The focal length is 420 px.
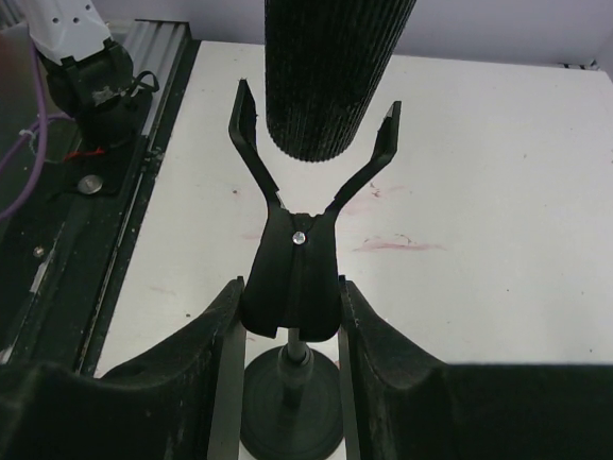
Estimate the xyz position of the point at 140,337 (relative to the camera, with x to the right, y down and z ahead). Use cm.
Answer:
(-16.7, 10.8, 42.0)

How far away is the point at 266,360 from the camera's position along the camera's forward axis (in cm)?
40.7

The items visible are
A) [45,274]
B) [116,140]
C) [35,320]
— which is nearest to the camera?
[35,320]

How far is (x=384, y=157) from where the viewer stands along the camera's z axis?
0.129 meters

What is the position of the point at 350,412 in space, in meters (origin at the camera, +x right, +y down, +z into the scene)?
(0.012, 0.052, 0.117)

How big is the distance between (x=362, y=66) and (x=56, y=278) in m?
0.456

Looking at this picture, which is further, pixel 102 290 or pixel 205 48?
pixel 205 48

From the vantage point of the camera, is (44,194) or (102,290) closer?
(102,290)

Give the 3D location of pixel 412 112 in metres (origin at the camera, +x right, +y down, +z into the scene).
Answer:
(0.162, -0.179, 0.634)

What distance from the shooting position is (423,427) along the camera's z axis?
50mm

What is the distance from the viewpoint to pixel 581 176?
22.57 inches

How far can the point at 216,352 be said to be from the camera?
0.093m

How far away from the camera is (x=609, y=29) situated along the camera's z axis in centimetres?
71.8

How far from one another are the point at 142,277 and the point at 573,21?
0.799 metres

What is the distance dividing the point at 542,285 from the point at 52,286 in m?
0.545

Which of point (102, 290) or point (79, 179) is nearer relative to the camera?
point (102, 290)

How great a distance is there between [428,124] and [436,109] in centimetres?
4.0

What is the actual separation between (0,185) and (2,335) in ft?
0.673

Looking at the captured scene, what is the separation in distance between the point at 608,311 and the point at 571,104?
369 millimetres

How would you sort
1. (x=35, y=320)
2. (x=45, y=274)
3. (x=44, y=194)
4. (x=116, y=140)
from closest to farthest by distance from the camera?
(x=35, y=320), (x=45, y=274), (x=44, y=194), (x=116, y=140)

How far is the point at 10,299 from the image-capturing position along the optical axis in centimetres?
43.5

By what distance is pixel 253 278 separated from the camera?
0.416 ft

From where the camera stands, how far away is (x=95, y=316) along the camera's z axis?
43.2 cm
